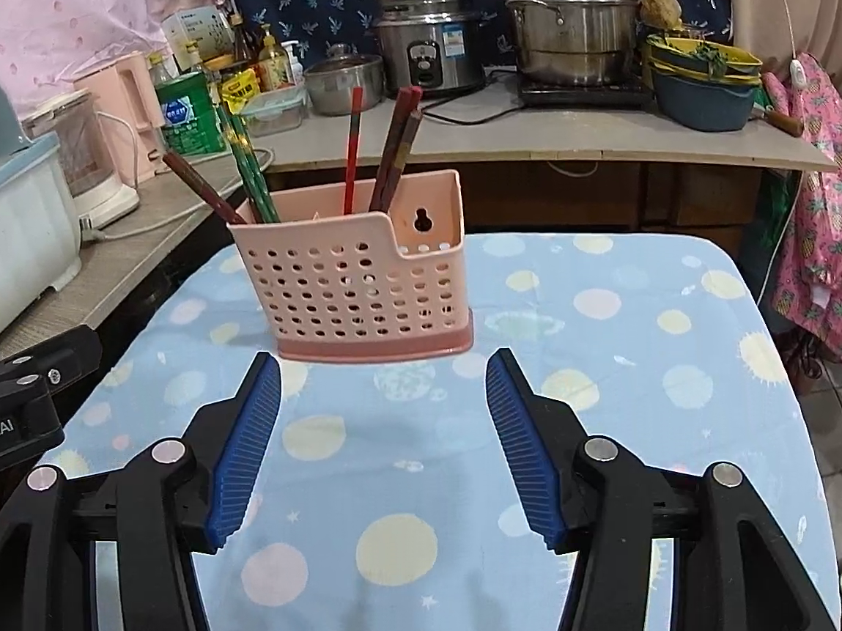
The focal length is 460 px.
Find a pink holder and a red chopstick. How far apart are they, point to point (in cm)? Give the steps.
Pink holder: pixel (357, 288), depth: about 36.2 cm
Red chopstick: pixel (353, 146), depth: about 37.0 cm
Difference in the image plane: about 11.7 cm
Depth difference = 37.0 - 36.2 = 0.8 cm
Straight-line distance = sqrt(difference in the image plane^2 + depth difference^2) = sqrt(11.7^2 + 0.8^2) = 11.7 cm
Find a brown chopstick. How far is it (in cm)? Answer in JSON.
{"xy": [179, 165], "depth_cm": 32.4}
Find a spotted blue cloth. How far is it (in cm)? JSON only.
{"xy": [386, 572], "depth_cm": 23.3}
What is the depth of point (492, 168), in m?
0.777
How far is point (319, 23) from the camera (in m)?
1.238
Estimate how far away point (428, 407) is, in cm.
34.4
